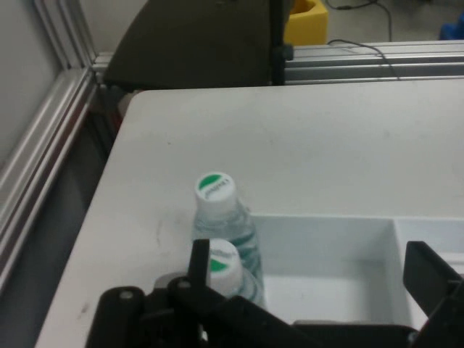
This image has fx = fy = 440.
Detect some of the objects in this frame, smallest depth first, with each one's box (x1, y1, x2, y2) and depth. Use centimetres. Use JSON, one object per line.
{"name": "clear plastic water bottle", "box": [210, 239, 264, 307], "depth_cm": 29.5}
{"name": "clear plastic water bottle", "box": [193, 172, 262, 283], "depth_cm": 34.1}
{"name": "white divided tray", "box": [254, 216, 464, 328], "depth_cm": 48.8}
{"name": "yellow plastic object", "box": [284, 0, 328, 46], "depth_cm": 93.4}

